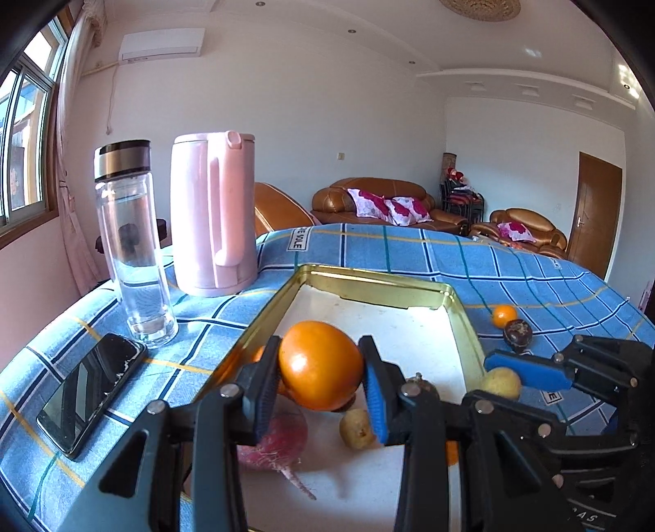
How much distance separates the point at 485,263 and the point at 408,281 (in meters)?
0.240

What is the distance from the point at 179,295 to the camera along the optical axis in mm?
328

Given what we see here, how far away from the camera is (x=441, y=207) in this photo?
3865 millimetres

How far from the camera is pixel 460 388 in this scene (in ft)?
0.619

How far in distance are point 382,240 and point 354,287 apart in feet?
0.531

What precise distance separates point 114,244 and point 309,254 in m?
0.298

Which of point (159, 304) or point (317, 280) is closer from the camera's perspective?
point (159, 304)

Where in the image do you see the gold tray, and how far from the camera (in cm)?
(369, 282), 31.1 cm

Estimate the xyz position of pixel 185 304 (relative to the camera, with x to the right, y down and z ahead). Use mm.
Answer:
(-185, 34, 308)

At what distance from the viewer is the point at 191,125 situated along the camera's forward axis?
1.712m

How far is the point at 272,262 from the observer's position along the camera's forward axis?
0.413 m

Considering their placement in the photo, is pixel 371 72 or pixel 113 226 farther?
pixel 371 72

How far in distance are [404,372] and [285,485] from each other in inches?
5.75

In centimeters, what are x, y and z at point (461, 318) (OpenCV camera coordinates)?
(14.8, 4.1, 23.1)

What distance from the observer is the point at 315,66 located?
204.1 centimetres

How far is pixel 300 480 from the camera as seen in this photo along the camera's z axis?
11.9cm

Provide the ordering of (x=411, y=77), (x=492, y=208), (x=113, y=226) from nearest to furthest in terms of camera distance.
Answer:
(x=113, y=226) → (x=411, y=77) → (x=492, y=208)

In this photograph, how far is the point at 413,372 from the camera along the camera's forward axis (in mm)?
212
